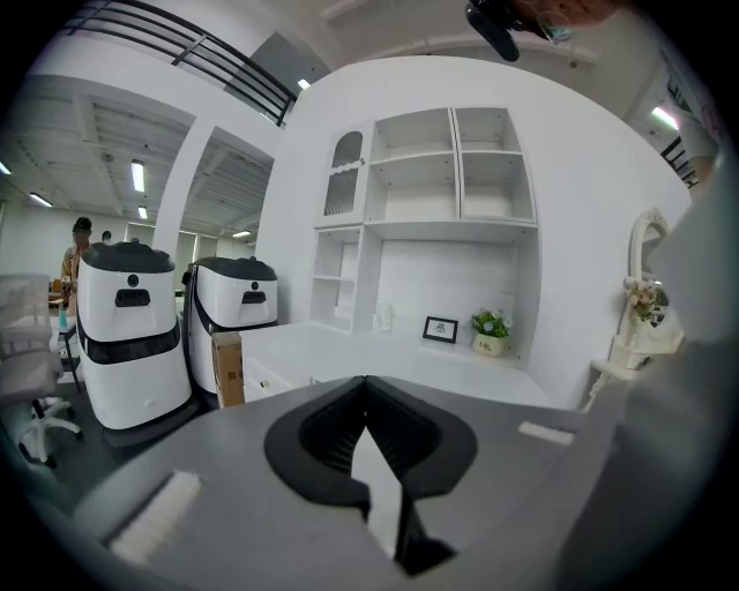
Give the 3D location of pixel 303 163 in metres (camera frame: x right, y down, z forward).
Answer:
(-0.571, -1.187, 1.335)

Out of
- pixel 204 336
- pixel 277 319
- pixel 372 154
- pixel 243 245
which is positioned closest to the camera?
pixel 372 154

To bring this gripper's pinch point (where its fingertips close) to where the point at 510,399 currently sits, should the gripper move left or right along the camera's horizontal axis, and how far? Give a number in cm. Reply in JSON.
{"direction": "right", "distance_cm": 34.8}

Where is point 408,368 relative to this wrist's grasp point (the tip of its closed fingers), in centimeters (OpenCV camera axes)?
(12.1, 17.7, 38.5)

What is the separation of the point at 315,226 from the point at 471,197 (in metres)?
0.82

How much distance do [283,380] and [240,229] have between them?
5.87 meters

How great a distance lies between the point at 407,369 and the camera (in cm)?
48.6

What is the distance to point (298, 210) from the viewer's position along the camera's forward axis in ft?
4.29

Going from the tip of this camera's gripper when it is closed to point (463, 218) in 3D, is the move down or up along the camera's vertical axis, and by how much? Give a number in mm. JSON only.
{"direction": "up", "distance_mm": 324}

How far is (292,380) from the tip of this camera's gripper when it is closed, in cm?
43.6

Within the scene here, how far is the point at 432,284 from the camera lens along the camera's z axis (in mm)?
847

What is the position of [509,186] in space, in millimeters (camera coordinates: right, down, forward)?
(714, -528, 638)

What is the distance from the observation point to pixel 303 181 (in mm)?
1309

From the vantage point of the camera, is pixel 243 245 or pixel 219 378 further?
pixel 243 245

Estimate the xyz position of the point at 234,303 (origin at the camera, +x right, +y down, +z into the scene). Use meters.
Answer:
(-0.758, 0.061, 0.877)

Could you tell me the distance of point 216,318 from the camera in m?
0.81

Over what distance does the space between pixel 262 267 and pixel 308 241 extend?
0.38m

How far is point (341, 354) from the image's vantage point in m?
0.56

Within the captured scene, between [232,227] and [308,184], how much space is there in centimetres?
505.9

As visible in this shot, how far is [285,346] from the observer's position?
558 mm

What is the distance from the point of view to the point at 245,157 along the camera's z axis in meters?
1.65

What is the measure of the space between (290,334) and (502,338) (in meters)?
0.85

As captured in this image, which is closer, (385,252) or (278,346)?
(278,346)

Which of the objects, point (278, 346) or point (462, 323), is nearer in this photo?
point (278, 346)

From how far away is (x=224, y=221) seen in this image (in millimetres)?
4113

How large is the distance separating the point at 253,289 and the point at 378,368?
91.9 cm

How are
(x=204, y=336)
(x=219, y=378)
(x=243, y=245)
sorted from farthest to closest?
(x=243, y=245), (x=204, y=336), (x=219, y=378)
